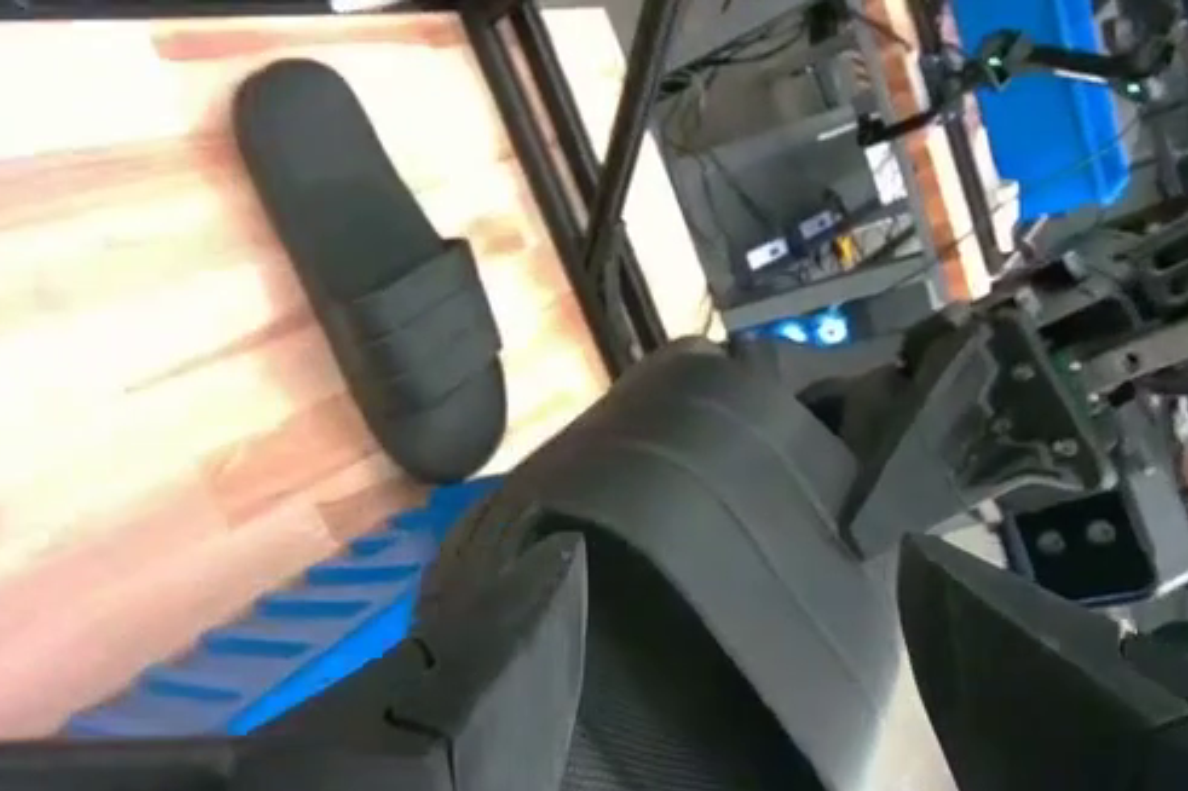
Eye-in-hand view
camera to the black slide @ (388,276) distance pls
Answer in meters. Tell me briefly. The camera sees the black slide @ (388,276) at a depth of 0.466 m.
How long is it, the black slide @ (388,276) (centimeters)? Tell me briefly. Lengthwise, the black slide @ (388,276) comes in at around 26.2 cm.
